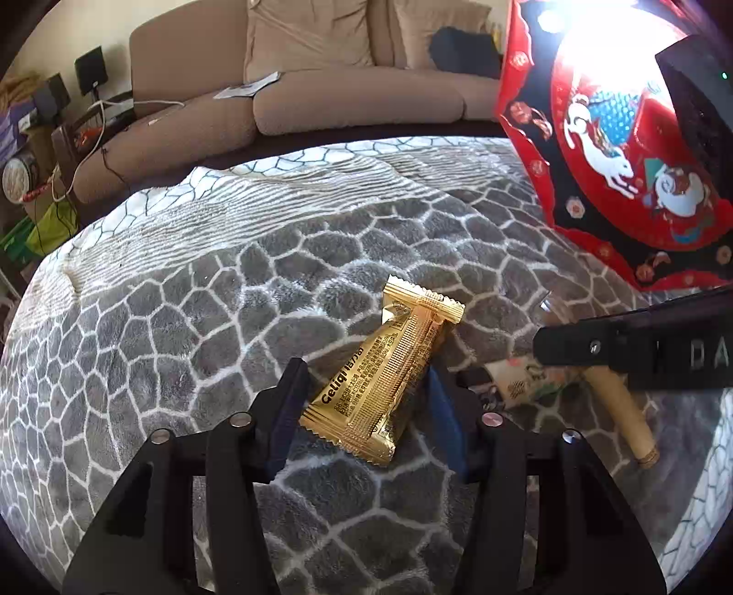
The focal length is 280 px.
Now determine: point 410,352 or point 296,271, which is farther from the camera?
Point 296,271.
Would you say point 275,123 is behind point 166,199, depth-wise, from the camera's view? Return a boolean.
True
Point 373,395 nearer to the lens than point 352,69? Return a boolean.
True
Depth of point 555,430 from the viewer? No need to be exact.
101 mm.
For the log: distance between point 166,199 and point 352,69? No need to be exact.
843 mm.
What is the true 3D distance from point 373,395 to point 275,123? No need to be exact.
738 mm.
